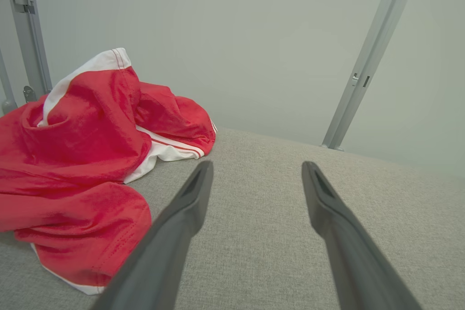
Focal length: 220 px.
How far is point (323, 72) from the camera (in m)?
0.69
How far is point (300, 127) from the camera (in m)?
0.79
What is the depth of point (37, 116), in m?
0.26
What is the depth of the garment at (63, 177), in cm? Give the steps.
True size ≈ 21.8 cm
Edge pixels: (17, 238), (139, 80)
Size in the image = √((139 − 17)² + (238 − 80)²) = 200 px
Depth = focal length × true size ÷ size in the image = 220 × 21.8 ÷ 200 = 24.0 cm
